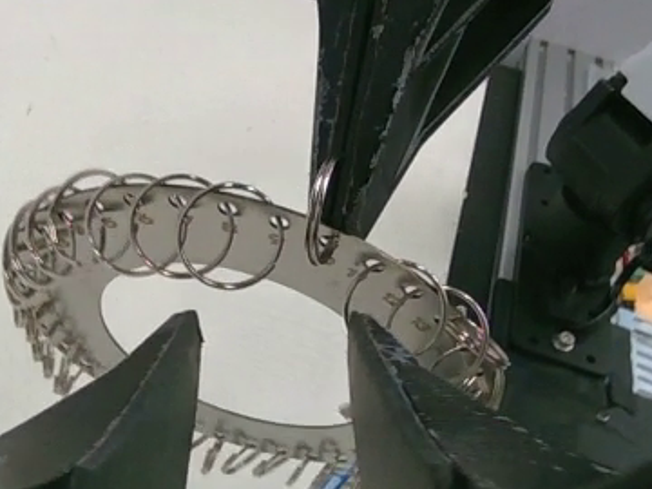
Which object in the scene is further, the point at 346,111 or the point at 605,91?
the point at 605,91

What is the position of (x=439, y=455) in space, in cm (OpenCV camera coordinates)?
(1.2, 2.3, 7.7)

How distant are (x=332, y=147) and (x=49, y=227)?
0.07 metres

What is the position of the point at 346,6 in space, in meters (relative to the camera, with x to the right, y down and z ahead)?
(0.004, -0.046, 0.137)

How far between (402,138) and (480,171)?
0.48 m

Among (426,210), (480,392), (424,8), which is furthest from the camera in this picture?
(426,210)

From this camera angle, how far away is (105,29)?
0.63 meters

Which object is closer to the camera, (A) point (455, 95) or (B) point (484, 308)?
(A) point (455, 95)

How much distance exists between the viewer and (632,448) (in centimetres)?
45.4

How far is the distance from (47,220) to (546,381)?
39.3cm

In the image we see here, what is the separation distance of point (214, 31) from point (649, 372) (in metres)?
0.46

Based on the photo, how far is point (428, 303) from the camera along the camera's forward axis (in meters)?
0.15

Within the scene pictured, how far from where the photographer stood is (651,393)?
1.603 feet

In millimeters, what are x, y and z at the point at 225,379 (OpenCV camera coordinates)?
(-61, 82, 429)

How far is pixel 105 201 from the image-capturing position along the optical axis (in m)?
0.15

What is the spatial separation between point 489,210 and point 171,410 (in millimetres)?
502

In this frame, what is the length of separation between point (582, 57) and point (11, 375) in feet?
2.11

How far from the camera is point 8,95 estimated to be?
0.55 metres

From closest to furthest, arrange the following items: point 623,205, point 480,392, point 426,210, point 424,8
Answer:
point 424,8, point 480,392, point 623,205, point 426,210

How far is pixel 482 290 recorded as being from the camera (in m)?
0.53

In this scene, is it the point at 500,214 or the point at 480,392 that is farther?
the point at 500,214

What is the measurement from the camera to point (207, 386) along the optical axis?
1.388ft

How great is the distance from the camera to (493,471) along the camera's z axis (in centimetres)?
7.1
